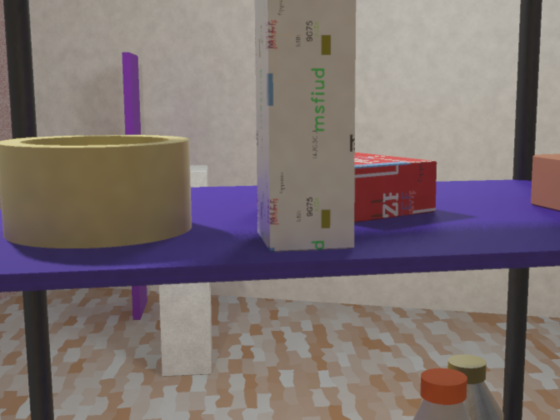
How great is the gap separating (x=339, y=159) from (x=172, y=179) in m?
0.09

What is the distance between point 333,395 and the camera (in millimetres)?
2858

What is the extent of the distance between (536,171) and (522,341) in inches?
8.57

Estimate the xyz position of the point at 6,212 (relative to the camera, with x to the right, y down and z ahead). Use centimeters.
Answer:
(-13.6, 0.1, 37.1)

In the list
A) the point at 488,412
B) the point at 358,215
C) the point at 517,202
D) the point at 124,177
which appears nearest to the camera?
the point at 124,177

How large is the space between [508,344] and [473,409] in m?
0.10

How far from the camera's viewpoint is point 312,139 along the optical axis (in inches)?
13.20

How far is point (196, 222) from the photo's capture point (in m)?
0.42

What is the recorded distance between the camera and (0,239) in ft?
1.24

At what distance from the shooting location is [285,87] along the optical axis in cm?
33.0

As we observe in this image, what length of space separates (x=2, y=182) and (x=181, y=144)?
0.292 feet

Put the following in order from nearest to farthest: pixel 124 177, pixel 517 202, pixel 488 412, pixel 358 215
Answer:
pixel 124 177, pixel 358 215, pixel 517 202, pixel 488 412

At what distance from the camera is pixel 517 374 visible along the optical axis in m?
0.63

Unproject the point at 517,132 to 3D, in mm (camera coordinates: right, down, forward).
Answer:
(197, -64, 603)

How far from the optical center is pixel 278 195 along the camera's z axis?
13.27 inches

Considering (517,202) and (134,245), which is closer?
(134,245)

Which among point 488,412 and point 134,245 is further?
point 488,412

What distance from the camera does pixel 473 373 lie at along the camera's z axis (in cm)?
56.1

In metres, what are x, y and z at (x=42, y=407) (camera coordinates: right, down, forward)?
(-0.183, 0.153, 0.579)

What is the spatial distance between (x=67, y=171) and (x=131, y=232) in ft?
0.14

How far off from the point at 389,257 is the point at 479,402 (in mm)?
284

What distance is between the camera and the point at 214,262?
32.3 centimetres

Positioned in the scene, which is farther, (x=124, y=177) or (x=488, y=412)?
(x=488, y=412)
